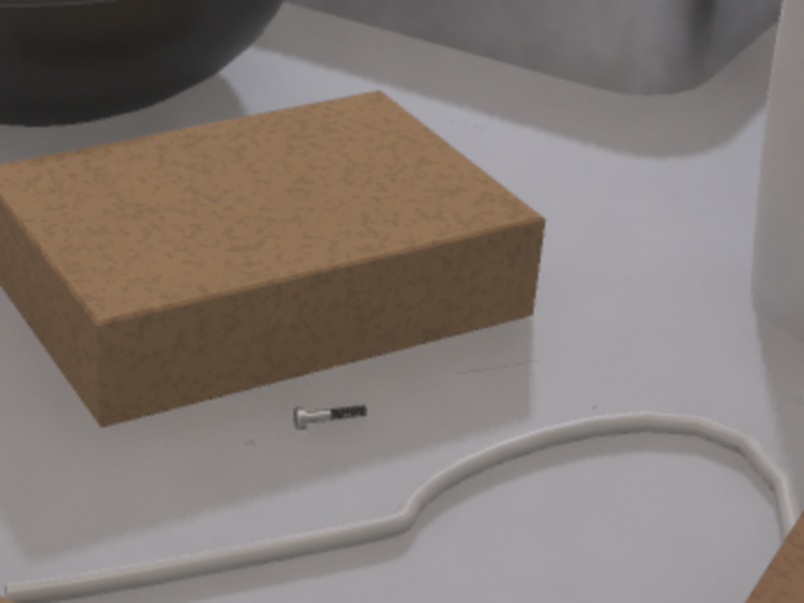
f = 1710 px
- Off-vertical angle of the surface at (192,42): 16 deg
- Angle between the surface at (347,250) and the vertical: 88 deg
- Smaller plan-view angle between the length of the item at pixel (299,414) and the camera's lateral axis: 17 deg
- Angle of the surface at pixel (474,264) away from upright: 0 deg
